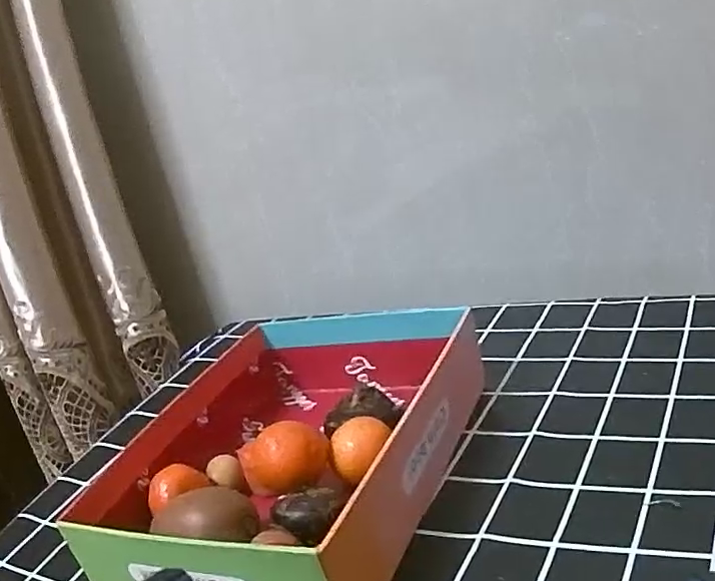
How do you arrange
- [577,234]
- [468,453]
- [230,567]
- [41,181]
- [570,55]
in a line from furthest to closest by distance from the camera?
[41,181]
[577,234]
[570,55]
[468,453]
[230,567]

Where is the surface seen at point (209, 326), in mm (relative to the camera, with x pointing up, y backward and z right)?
(-39, -861, -173)

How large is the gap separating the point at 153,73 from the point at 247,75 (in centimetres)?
12.4

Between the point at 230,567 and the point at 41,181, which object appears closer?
the point at 230,567

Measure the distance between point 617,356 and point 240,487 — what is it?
269 millimetres

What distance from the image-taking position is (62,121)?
2.367 ft

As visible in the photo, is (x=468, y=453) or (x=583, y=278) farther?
(x=583, y=278)

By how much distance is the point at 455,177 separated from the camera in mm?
652

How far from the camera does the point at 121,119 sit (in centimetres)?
80.6

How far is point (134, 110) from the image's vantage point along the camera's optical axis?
0.793 metres

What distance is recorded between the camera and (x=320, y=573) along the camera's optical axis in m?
0.289

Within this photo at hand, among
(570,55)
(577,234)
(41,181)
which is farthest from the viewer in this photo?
(41,181)

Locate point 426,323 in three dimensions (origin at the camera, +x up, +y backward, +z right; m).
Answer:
(-0.022, -0.499, 0.046)

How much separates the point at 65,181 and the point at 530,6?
496 mm

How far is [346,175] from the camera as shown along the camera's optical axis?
704 millimetres

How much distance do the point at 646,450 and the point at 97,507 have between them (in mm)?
311

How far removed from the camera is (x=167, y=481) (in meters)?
0.414

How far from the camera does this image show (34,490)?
0.878 m

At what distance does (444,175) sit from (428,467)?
33.4 cm

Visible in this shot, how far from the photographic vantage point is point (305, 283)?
0.773 metres

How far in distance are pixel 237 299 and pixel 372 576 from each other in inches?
21.17

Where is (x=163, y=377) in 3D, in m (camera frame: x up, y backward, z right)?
(-0.092, -0.809, -0.218)

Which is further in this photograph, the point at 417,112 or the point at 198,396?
the point at 417,112
